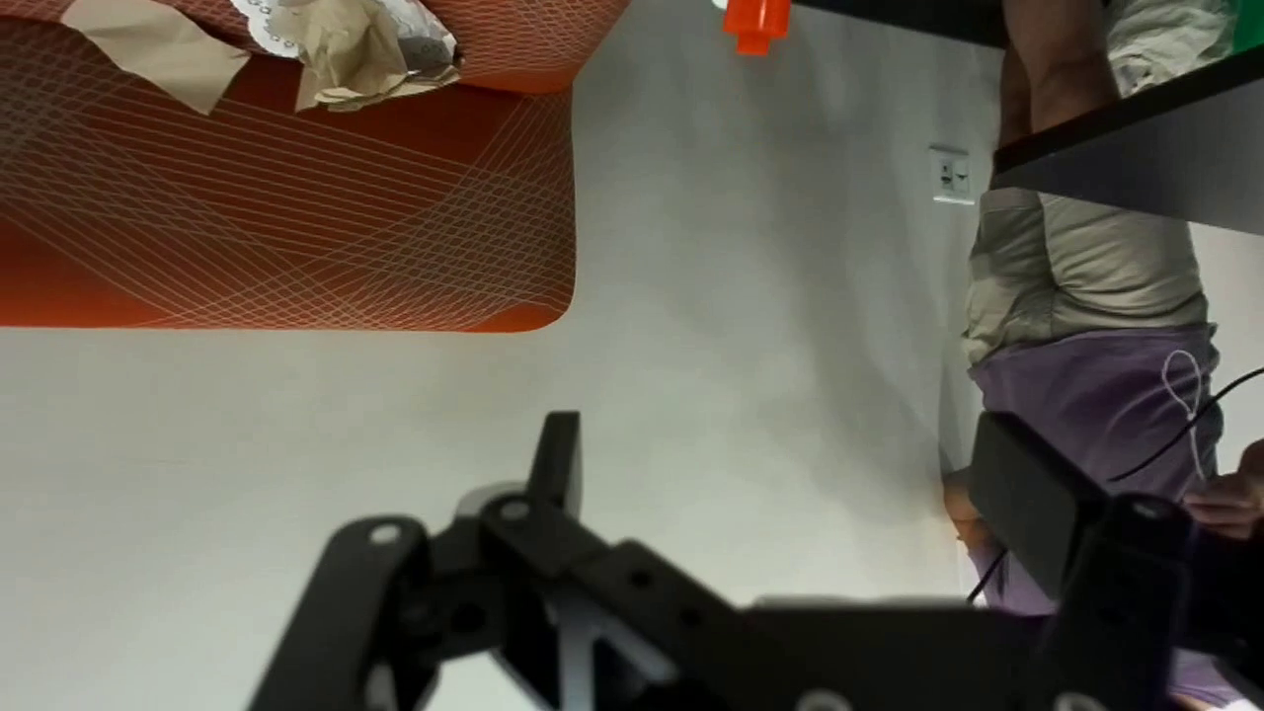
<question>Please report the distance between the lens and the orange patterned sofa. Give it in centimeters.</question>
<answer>roughly 101.2cm</answer>
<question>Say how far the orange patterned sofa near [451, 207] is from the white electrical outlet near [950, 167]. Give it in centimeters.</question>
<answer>roughly 112.5cm</answer>
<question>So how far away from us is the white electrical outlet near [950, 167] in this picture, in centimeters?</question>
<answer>roughly 158.7cm</answer>
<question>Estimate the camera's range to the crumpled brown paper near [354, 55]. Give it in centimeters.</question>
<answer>roughly 83.8cm</answer>
